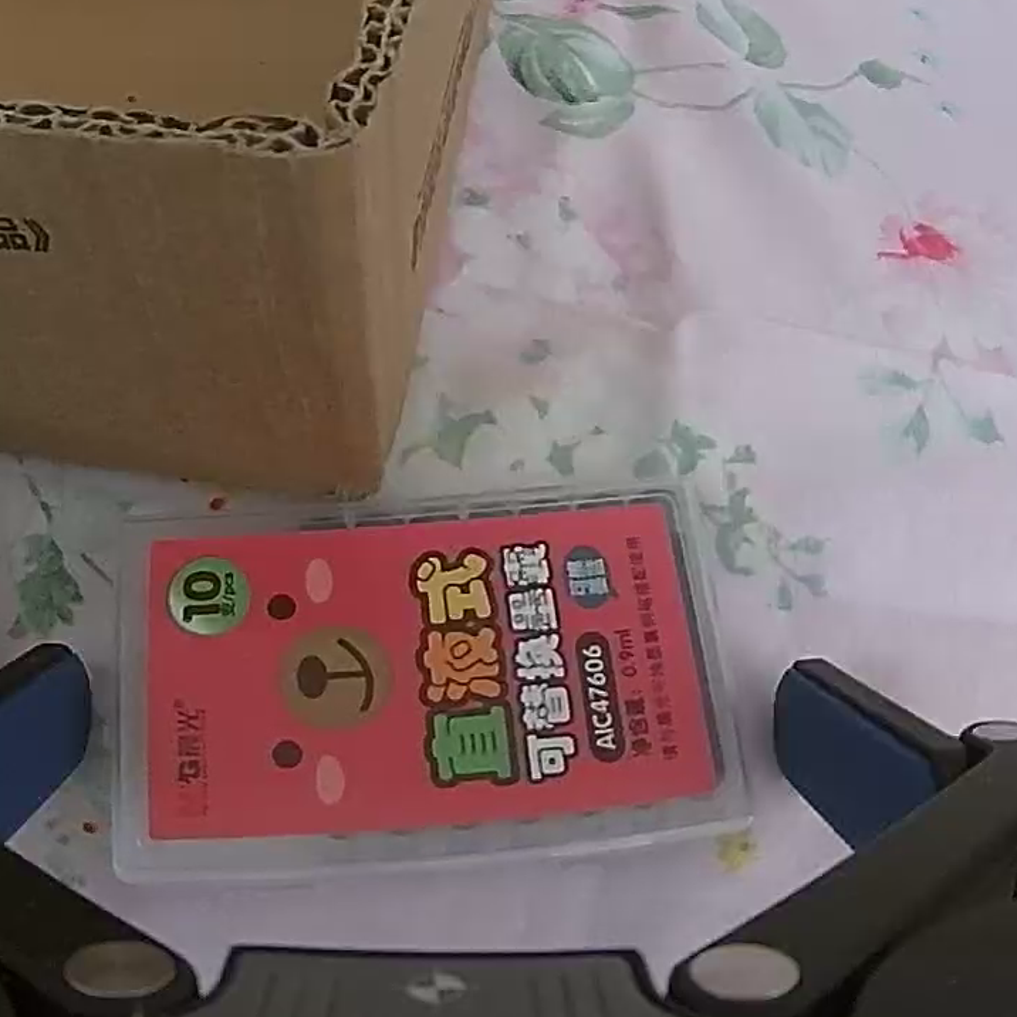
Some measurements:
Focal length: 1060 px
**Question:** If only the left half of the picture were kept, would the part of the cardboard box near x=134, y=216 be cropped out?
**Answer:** no

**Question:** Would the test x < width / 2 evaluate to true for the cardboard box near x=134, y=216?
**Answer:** yes

